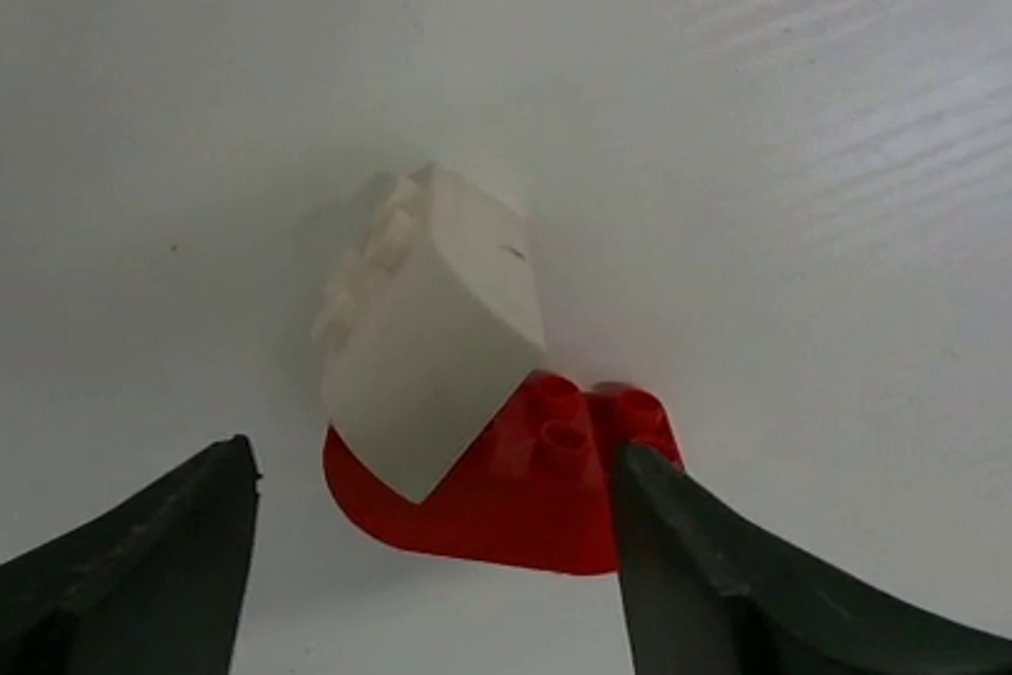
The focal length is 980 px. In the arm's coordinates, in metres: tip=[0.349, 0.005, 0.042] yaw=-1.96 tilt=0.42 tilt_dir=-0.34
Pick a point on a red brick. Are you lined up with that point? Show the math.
Red brick: pixel (527, 480)
Where the gripper would land: (429, 464)
Error right in the image: about 0.015 m
Error up in the image: about -0.008 m
Image right, in the arm's axes = (cos(yaw), sin(yaw)) = (cos(-1.96), sin(-1.96)) = (-0.379, -0.925)
Image up, in the arm's axes = (-sin(yaw), cos(yaw)) = (0.925, -0.379)
Move = error right * image right + error up * image up = 0.015 * (-0.379, -0.925) + (-0.008) * (0.925, -0.379) = (-0.013, -0.011) m
New position = tip + move = (0.349, 0.005) + (-0.013, -0.011) = (0.336, -0.006) m
Length of the move = sqrt((-0.013)^2 + (-0.011)^2) = 0.017 m
Lined up (within 0.02 m)? 0.017 < 0.02, so yes
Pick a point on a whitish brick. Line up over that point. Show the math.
Whitish brick: pixel (427, 318)
Where the gripper would land: (429, 464)
Error right in the image: about 0.001 m
Error up in the image: about 0.025 m
Image right, in the arm's axes = (cos(yaw), sin(yaw)) = (cos(-1.96), sin(-1.96)) = (-0.379, -0.925)
Image up, in the arm's axes = (-sin(yaw), cos(yaw)) = (0.925, -0.379)
Move = error right * image right + error up * image up = 0.001 * (-0.379, -0.925) + 0.025 * (0.925, -0.379) = (0.023, -0.010) m
New position = tip + move = (0.349, 0.005) + (0.023, -0.010) = (0.372, -0.005) m
Length of the move = sqrt(0.023^2 + (-0.010)^2) = 0.025 m
Lined up already (within 0.02 m)? 0.025 >= 0.02, so no
